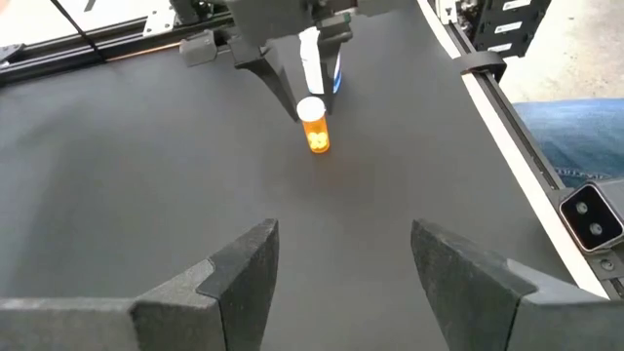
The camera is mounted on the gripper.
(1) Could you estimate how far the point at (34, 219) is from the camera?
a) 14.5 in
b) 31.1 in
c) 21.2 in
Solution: a
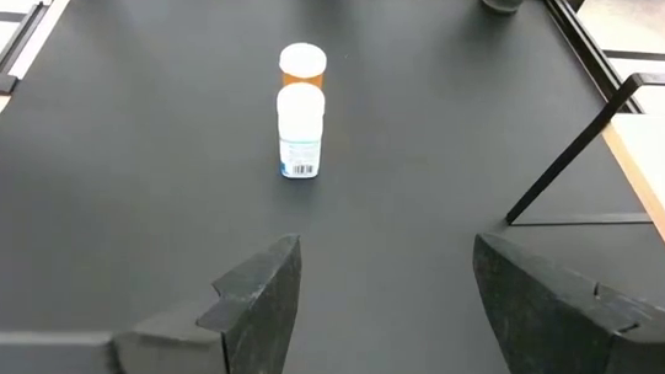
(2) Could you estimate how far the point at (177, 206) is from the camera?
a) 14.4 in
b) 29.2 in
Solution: a
